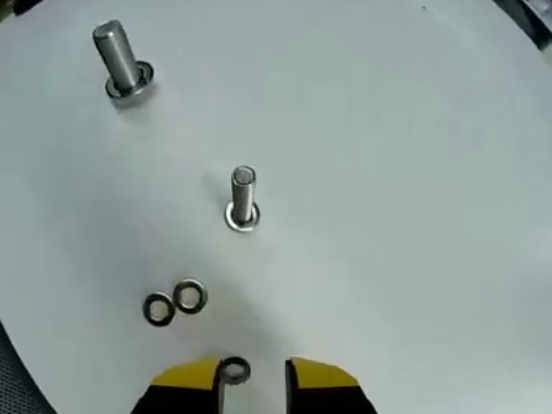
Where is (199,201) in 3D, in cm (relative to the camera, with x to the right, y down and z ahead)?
(-4.6, -0.4, 16.3)

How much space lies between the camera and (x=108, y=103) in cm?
17.6

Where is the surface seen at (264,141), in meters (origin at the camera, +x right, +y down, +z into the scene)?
(-0.007, -0.044, 0.181)

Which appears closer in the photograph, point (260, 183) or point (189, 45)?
point (260, 183)

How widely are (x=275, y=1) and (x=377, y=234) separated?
0.253 meters

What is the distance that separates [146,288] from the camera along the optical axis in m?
0.143

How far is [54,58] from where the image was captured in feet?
0.614

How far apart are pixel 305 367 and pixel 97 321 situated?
0.410ft

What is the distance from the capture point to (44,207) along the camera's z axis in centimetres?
14.6

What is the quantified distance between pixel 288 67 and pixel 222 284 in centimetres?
17.1

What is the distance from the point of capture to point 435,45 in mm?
263

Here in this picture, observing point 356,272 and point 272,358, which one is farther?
point 356,272

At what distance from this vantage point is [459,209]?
192 millimetres

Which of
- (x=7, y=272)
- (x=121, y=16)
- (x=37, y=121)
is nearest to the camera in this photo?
(x=7, y=272)

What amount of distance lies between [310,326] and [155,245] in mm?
103

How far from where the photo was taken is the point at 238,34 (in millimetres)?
212

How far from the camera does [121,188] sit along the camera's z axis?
0.158m
